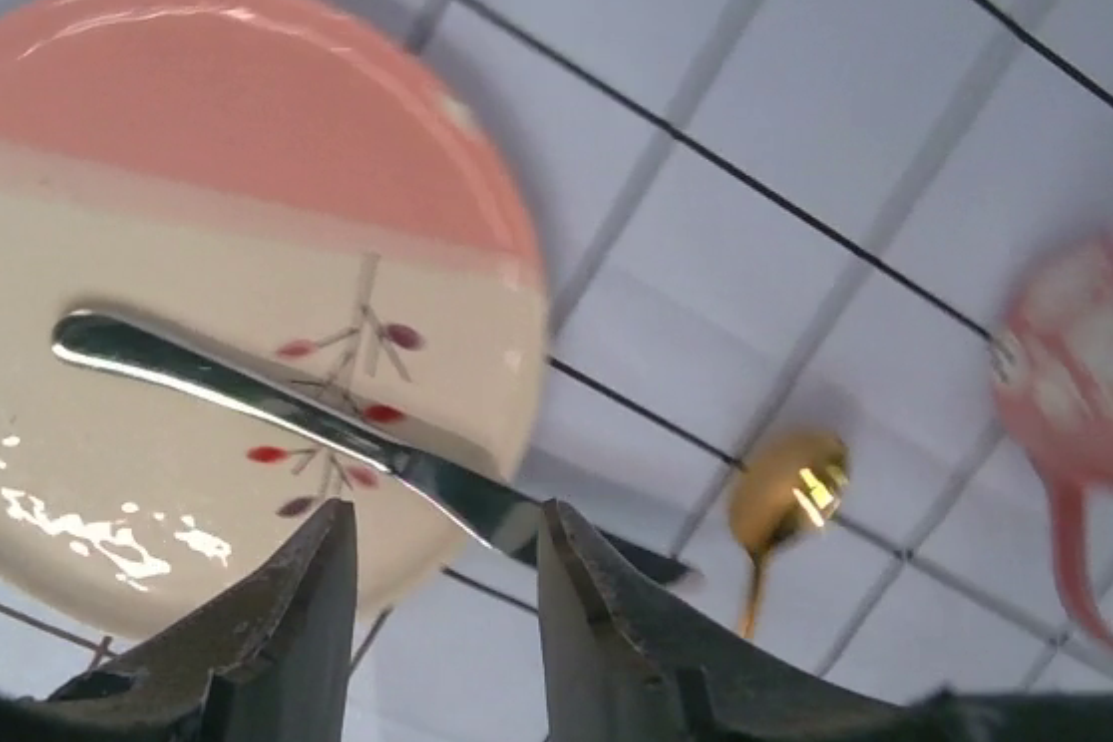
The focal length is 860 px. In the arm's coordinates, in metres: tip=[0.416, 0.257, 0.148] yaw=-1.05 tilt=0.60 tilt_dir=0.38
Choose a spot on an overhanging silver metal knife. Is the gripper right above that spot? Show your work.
Overhanging silver metal knife: at (100, 344)
Going straight down, the gripper lands at: (412, 346)
Gap right in the picture ≈ -0.096 m
Gap up in the picture ≈ 0.003 m
Picture right, in the arm's axes = (cos(yaw), sin(yaw)) = (cos(-1.05), sin(-1.05)) = (0.498, -0.867)
Picture up, in the arm's axes = (-sin(yaw), cos(yaw)) = (0.867, 0.498)
Move = gap right · picture right + gap up · picture up = -0.096 · (0.498, -0.867) + 0.003 · (0.867, 0.498) = (-0.045, 0.085) m
New position = tip + move = (0.416, 0.257) + (-0.045, 0.085) = (0.371, 0.342) m
Distance to move = √((-0.045)² + 0.085²) = 0.096 m
Lined up (within 0.02 m)? 0.096 ≥ 0.02, so no
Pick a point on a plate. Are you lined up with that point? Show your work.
Plate: at (178, 154)
Going straight down, the gripper lands at: (412, 346)
Gap right in the picture ≈ -0.067 m
Gap up in the picture ≈ 0.059 m
Picture right, in the arm's axes = (cos(yaw), sin(yaw)) = (cos(-1.05), sin(-1.05)) = (0.498, -0.867)
Picture up, in the arm's axes = (-sin(yaw), cos(yaw)) = (0.867, 0.498)
Move = gap right · picture right + gap up · picture up = -0.067 · (0.498, -0.867) + 0.059 · (0.867, 0.498) = (0.018, 0.087) m
New position = tip + move = (0.416, 0.257) + (0.018, 0.087) = (0.434, 0.344) m
Distance to move = √(0.018² + 0.087²) = 0.089 m
Lined up (within 0.02 m)? 0.089 ≥ 0.02, so no
